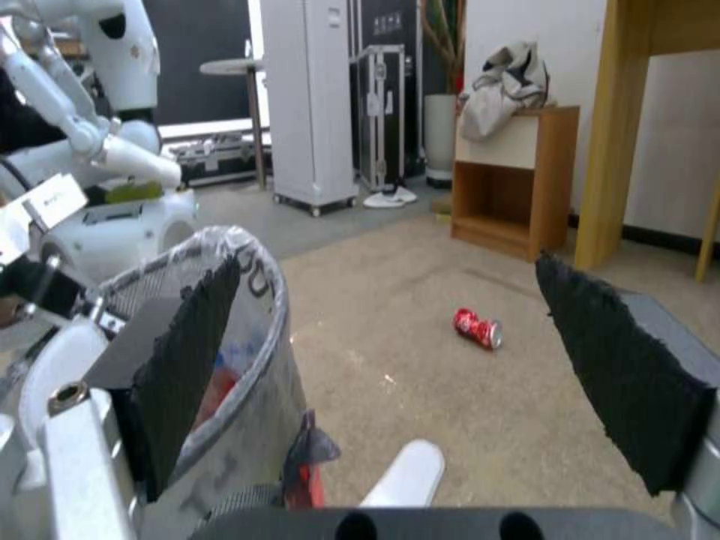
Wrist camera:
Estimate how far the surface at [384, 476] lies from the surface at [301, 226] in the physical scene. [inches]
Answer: 57.9
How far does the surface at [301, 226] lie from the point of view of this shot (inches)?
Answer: 78.8
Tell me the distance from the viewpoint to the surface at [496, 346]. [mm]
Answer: 967
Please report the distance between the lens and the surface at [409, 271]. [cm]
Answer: 141.8
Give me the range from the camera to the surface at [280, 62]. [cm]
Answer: 215.7
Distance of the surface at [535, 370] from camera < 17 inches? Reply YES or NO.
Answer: NO
